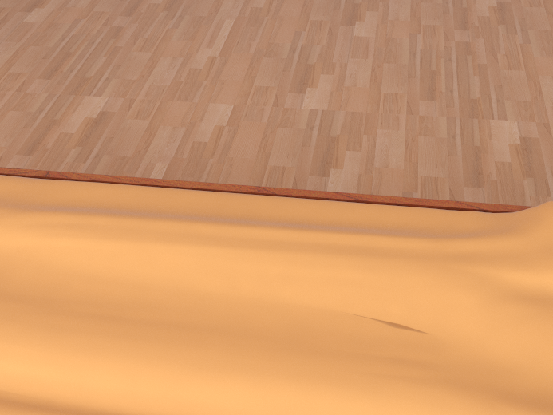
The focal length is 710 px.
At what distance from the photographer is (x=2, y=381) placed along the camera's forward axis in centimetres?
88

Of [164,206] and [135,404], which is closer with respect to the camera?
[135,404]

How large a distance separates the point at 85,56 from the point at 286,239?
1.42 m

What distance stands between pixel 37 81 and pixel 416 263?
4.94 feet

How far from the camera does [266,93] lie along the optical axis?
2.02 m

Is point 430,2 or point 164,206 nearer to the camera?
point 164,206

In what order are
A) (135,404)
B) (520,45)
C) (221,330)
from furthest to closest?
(520,45) > (221,330) > (135,404)

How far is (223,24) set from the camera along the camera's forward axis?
2.36 meters

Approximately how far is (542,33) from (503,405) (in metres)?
1.71

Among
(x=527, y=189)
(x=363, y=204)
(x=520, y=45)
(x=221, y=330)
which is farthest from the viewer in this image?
(x=520, y=45)

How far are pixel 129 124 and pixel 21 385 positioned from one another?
1139 mm

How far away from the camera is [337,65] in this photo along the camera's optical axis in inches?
83.6

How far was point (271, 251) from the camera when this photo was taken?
1039 mm

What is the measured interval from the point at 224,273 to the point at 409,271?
0.26 meters

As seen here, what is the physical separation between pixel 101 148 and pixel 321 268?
1.00 meters

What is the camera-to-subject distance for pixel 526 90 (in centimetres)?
198

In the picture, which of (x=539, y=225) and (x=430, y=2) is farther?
(x=430, y=2)

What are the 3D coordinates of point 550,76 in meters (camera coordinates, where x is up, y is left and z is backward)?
(0.38, -0.79, -2.04)

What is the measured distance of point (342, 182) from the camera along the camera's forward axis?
170cm

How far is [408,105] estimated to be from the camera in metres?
1.94

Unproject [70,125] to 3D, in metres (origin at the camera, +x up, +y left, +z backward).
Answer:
(0.22, 0.56, -1.93)

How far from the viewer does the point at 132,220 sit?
3.63 ft

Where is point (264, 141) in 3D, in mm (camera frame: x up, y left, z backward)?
(171, 31, -1837)
